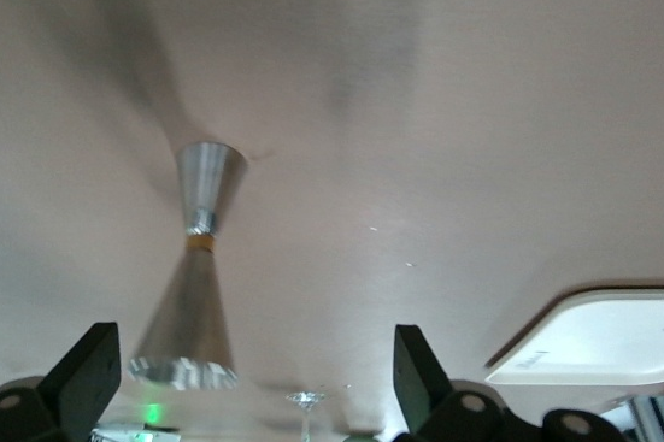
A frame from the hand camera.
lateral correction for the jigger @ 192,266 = Left.
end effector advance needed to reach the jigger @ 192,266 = 2.3in.
